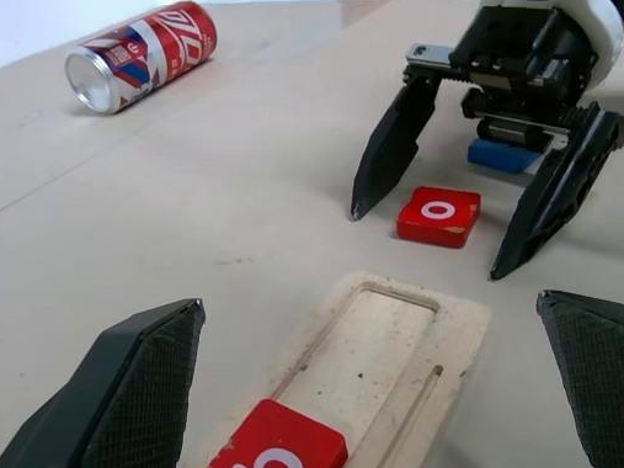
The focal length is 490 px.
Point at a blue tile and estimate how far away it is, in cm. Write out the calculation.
Pixel: (497, 155)
Endpoints: (469, 149), (530, 164)
Apparent span = √((530 - 469)² + (164 - 149)²) = 63 px
Real span ≈ 3.1 cm
Distance = focal length · real span / apparent span = 490 · 3.1 / 63 = 24.1 cm
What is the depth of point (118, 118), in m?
0.378
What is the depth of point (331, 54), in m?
0.426
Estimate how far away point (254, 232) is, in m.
0.235
